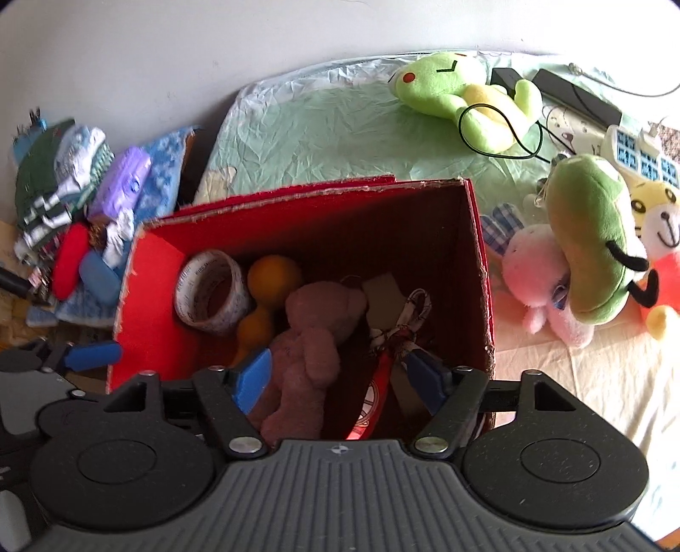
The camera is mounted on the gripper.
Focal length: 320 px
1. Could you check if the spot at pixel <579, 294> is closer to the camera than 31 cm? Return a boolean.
True
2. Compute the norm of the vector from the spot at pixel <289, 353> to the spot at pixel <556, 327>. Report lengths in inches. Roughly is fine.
Roughly 10 in
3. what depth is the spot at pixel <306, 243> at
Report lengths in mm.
Roughly 299 mm
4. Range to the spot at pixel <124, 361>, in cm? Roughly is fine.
Roughly 23 cm
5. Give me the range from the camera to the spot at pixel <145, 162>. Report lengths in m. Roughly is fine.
Roughly 0.53 m
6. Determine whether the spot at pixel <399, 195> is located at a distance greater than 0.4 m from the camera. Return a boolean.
False
